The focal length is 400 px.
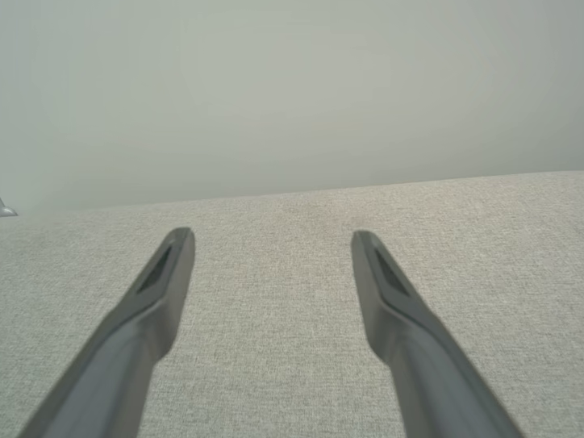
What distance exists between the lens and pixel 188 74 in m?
0.605

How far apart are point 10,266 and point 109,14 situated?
40.5 cm

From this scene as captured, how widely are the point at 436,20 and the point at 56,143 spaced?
67.5cm

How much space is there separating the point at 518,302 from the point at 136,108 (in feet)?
1.994

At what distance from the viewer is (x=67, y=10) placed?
569 mm

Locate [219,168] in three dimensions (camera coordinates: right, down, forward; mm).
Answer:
(-128, -90, 690)

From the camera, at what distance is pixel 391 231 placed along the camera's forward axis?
36.8cm

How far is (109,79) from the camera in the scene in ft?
2.049

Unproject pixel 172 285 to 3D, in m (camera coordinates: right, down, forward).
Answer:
(-0.027, 0.015, 0.089)

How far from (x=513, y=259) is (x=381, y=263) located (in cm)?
27.2

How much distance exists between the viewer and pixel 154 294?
3.33 inches

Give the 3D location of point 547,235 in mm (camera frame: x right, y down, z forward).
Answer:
(211, 13, 343)

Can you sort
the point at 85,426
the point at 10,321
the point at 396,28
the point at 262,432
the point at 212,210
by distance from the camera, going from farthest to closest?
the point at 396,28
the point at 212,210
the point at 10,321
the point at 262,432
the point at 85,426

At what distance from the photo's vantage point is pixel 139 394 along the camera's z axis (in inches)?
2.86

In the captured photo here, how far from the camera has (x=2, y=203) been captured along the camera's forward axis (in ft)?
2.687

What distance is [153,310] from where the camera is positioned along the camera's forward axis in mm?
82

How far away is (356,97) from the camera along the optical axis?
1.942 ft

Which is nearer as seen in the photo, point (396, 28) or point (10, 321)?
point (10, 321)

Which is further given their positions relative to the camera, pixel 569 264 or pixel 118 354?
pixel 569 264

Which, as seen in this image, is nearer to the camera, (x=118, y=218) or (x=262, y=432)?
(x=262, y=432)

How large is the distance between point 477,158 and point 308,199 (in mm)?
321

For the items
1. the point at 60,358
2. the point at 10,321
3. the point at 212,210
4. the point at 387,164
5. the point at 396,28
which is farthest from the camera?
the point at 387,164

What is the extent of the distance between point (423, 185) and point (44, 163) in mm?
700
